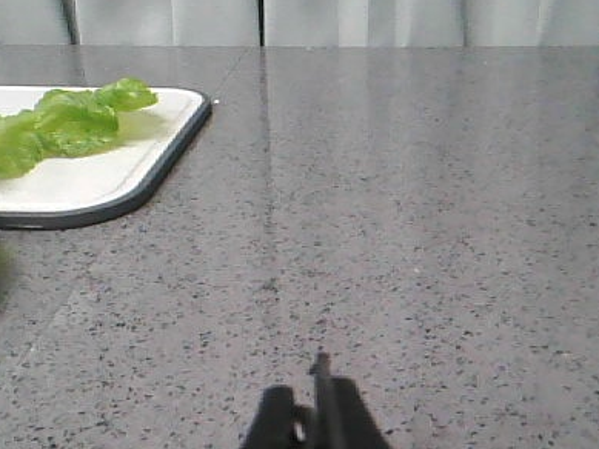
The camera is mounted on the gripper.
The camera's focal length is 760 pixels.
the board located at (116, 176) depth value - 430 millimeters
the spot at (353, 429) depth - 95 millimeters
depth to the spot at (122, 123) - 513 millimeters
